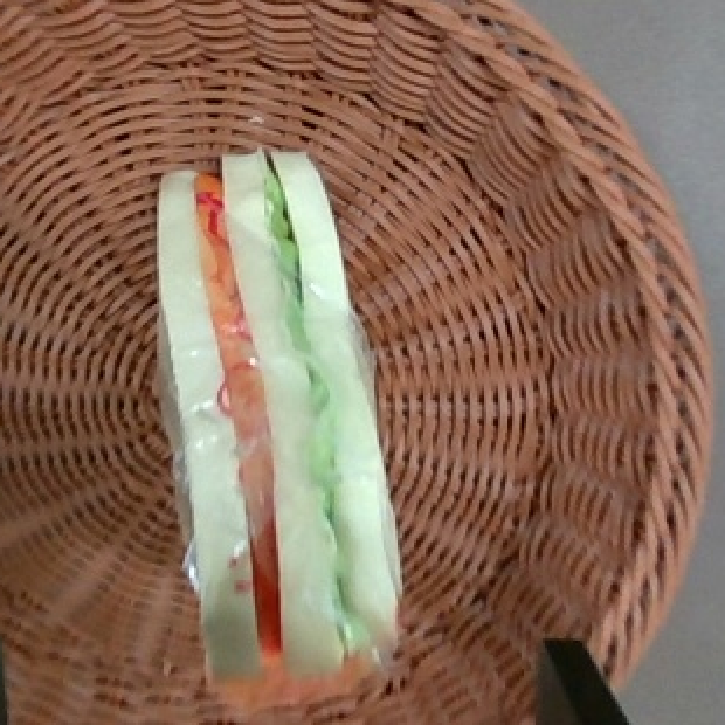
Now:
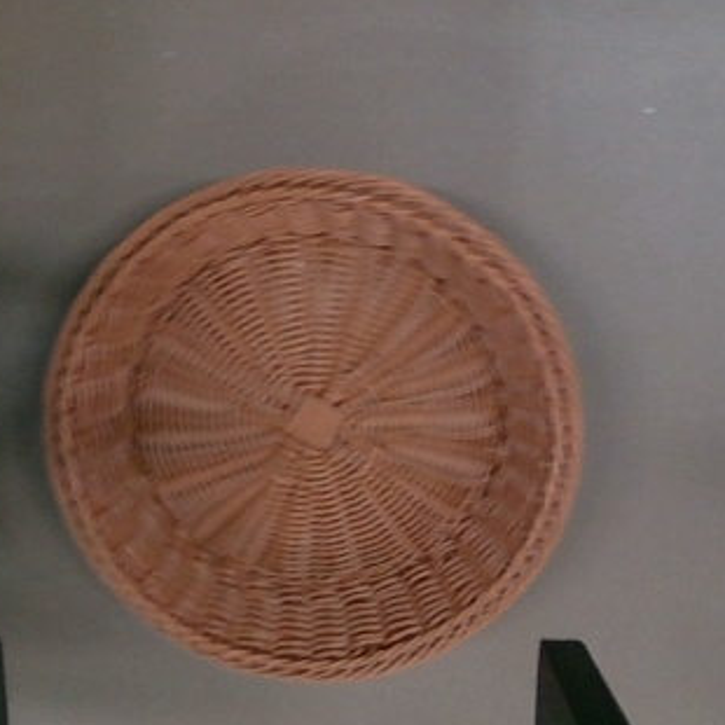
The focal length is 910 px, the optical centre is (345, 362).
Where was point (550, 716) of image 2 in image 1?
on the gripper
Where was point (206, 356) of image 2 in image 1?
[61, 243]
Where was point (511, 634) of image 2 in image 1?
out of view
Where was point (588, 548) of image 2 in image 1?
hidden
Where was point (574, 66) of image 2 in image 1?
out of view
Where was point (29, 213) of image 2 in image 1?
out of view
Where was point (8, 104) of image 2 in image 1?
out of view
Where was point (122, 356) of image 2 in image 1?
out of view
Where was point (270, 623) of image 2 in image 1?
out of view
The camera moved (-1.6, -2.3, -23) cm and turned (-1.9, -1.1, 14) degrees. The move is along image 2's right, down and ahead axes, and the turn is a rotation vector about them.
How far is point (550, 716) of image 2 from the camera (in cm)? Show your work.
Same point in image 1: it moves with the camera, so can't triangulate
Estimated depth ≈ 13.6 cm
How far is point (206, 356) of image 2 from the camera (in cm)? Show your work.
Same point in image 1: (61, 243)
Lens distortion: small
Without the rotation = (61, 243) rotated by (1.9, 1.1, -14) degrees = (55, 283)
Parallax in x = 55 - 206 = -151 px
Pixels from centre = 55 - 345 = -290 px
Depth = (focal length · move right - pixels from centre · move ahead) / parallax = (910 · (-1.6) - (-290) · (-23)) / (-151) = (-1456 - 6670) / (-151) = -8126 / (-151) = 53.8 cm
